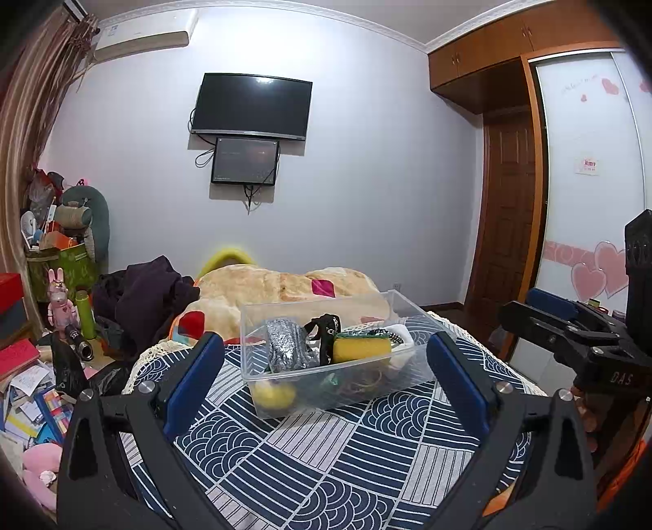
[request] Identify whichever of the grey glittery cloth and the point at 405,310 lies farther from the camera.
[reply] the point at 405,310
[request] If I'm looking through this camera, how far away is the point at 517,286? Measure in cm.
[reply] approximately 166.3 centimetres
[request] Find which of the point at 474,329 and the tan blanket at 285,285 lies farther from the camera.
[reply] the point at 474,329
